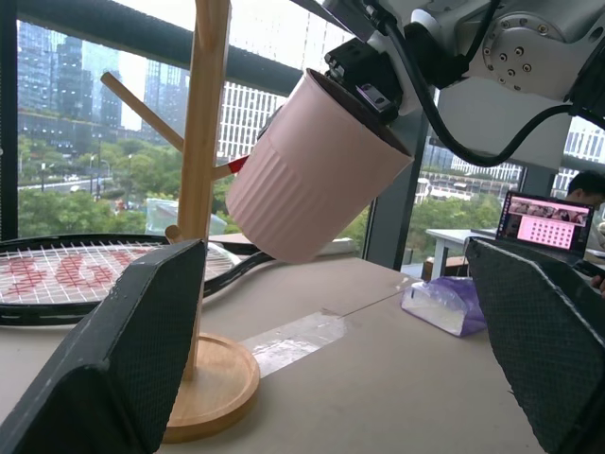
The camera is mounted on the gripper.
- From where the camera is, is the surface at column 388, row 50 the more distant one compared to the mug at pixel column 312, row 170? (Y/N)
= Y
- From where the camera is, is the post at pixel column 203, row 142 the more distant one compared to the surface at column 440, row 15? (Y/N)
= N
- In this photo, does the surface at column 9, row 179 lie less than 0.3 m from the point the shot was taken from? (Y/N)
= N
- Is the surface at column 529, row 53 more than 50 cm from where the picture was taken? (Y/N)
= N
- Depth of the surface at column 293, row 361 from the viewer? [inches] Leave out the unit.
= 13.4
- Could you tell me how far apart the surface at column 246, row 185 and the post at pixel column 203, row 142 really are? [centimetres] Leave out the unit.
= 3.6
